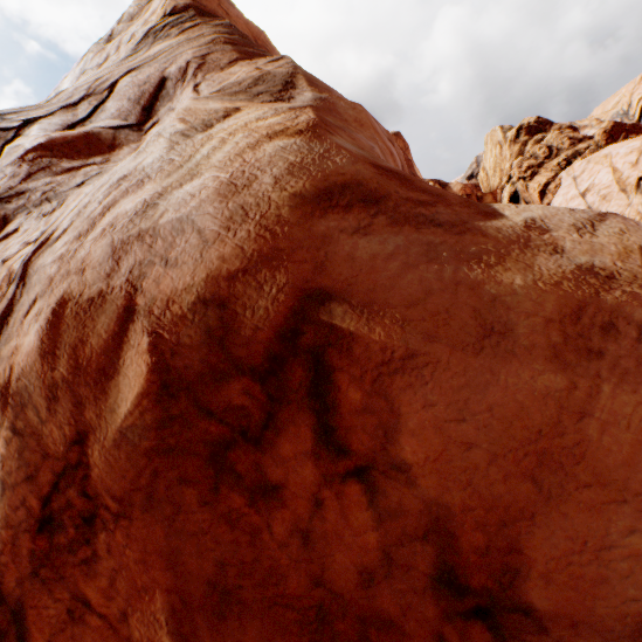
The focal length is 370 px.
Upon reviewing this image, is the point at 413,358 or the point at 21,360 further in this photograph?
the point at 21,360

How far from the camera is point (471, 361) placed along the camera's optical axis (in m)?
2.99

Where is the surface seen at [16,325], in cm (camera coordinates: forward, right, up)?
(542, -441, -7)

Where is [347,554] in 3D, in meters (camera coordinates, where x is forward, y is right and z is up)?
(3.38, 0.24, -2.11)

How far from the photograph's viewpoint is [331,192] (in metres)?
3.82

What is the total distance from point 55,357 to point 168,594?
121 inches

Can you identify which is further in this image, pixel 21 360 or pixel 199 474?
pixel 21 360

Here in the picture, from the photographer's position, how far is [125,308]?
13.7 feet

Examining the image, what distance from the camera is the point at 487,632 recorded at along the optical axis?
10.2 ft

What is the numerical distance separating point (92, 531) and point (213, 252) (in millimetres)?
3706

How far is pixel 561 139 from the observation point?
45.6 meters

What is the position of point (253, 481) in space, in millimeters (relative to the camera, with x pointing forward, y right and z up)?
(3546, -643, -1519)

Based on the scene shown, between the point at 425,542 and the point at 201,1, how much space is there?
691 inches

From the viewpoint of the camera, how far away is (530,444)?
295cm

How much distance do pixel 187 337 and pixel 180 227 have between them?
3.93 ft

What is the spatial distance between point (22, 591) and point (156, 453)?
305cm

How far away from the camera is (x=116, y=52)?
1365cm

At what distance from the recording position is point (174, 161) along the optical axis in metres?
5.13

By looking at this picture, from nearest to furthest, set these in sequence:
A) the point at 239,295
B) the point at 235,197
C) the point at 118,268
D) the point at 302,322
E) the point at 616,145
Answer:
1. the point at 302,322
2. the point at 239,295
3. the point at 235,197
4. the point at 118,268
5. the point at 616,145

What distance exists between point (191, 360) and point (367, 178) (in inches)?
103

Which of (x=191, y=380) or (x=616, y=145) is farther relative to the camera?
(x=616, y=145)

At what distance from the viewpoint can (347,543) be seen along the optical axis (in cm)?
337

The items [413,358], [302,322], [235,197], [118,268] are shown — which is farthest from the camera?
[118,268]
